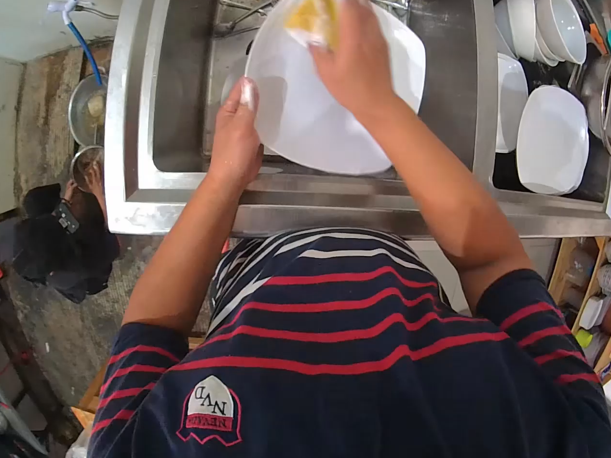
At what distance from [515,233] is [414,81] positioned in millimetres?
243

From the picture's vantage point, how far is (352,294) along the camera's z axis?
263 millimetres

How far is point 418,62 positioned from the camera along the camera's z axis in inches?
13.43

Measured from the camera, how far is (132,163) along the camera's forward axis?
363 mm

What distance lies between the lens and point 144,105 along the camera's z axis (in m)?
0.353

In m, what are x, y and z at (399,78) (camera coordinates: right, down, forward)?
(0.129, -0.209, 0.360)

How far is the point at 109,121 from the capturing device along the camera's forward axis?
13.10 inches

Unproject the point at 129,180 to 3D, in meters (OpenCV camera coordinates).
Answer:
(-0.250, -0.066, 0.363)

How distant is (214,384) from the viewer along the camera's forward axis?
17.9 cm

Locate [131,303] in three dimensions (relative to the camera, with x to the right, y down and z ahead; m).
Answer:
(-0.221, 0.096, 0.322)

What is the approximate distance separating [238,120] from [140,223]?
0.714ft

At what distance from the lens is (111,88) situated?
320 millimetres

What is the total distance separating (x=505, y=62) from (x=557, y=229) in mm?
378

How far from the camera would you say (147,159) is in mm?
371

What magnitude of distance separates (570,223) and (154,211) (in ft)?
2.665

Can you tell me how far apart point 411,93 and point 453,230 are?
20.3cm

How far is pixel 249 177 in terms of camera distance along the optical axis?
1.163ft
